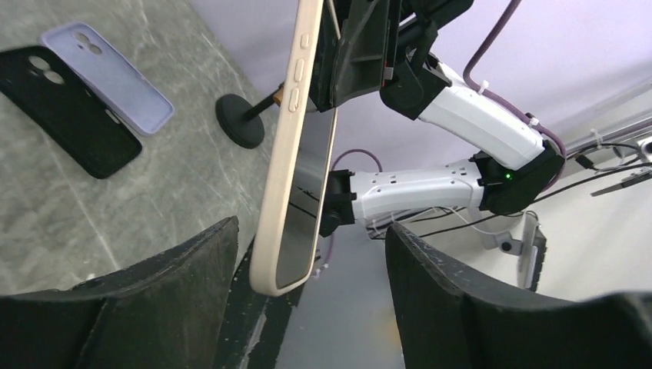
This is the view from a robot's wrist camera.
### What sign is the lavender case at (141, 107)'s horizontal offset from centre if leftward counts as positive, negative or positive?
positive

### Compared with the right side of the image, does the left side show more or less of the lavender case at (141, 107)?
more

